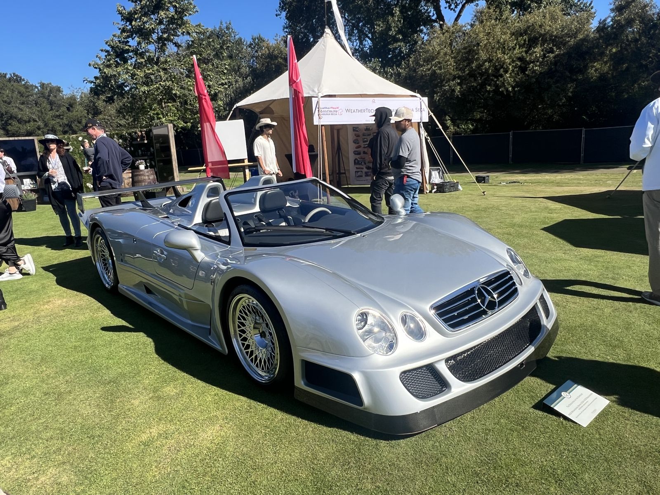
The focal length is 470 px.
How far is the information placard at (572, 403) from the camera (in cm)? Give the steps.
Opposite edges: (543, 401), (608, 402)
Real size ≈ 36.6 cm
Apparent size = √((608 - 543)² + (402 - 401)²) = 65 px
Depth = focal length × real size / apparent size = 470 × 36.6 / 65 = 264.6 cm
